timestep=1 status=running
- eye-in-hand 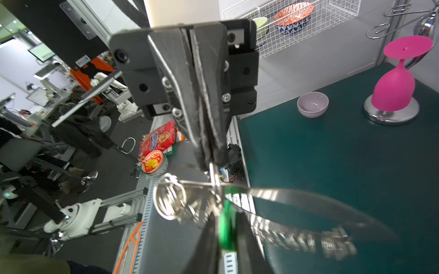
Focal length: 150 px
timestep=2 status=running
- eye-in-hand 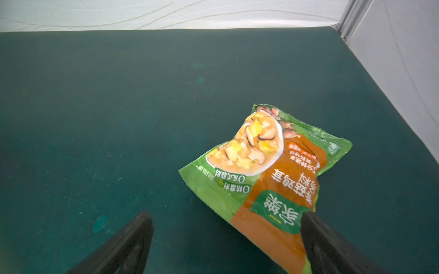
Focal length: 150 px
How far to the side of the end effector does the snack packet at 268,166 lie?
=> Right by 4.4 cm
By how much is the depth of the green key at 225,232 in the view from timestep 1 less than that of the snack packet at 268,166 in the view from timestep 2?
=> 8.1 cm
